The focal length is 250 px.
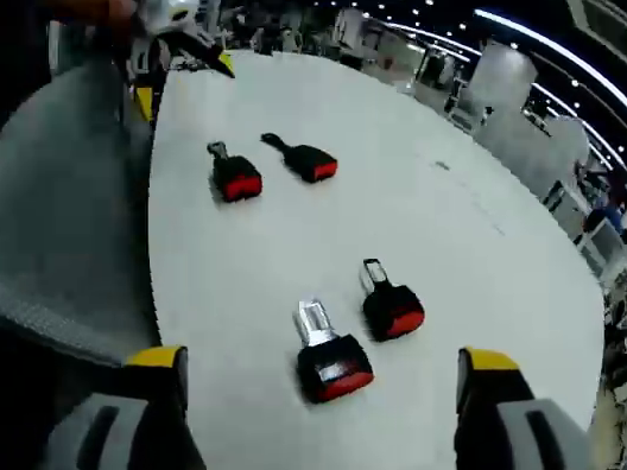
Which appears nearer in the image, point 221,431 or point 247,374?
point 221,431

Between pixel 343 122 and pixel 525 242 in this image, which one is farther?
pixel 343 122

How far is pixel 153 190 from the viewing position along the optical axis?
30.8cm

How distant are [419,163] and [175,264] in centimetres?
47.4

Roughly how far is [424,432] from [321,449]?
0.292 feet

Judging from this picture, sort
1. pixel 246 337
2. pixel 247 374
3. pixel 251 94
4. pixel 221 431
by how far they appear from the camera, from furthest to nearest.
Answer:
pixel 251 94 → pixel 246 337 → pixel 247 374 → pixel 221 431

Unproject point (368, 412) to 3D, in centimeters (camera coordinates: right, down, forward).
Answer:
(4.5, 14.1, 16.0)

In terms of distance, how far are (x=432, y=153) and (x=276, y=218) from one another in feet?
1.458

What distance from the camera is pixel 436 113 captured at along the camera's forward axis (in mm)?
904

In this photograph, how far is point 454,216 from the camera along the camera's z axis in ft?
1.185

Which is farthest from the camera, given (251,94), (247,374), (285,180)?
(251,94)

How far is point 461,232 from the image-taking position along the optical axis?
337 millimetres

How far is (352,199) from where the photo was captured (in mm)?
344

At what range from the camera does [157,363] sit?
6.0 centimetres

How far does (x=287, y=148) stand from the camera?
1.334 feet

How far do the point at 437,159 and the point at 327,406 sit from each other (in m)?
0.541

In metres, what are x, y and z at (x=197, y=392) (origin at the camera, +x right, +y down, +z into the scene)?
(-0.090, 0.122, 0.152)

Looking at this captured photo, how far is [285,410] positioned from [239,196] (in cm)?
24.7

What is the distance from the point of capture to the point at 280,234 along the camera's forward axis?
28.0 cm

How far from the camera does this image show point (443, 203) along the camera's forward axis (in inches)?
14.99

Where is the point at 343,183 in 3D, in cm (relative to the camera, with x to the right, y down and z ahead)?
(4.5, -7.8, 37.0)

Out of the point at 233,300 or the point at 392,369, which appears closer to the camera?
the point at 392,369

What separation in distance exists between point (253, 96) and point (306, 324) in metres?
0.691
